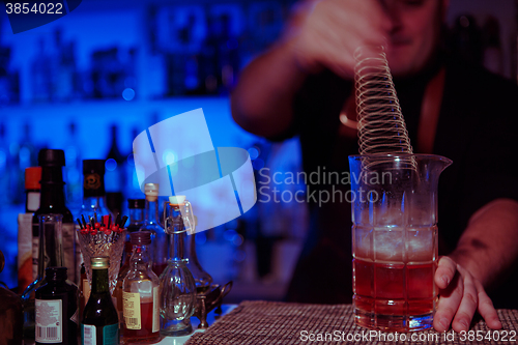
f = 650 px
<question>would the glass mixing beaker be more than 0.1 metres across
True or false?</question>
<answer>false</answer>
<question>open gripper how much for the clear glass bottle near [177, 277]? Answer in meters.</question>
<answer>About 0.034 metres.</answer>
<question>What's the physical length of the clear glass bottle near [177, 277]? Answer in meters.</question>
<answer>Roughly 0.145 metres at its longest.</answer>
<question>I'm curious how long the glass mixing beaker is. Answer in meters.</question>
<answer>It's 0.182 metres long.</answer>
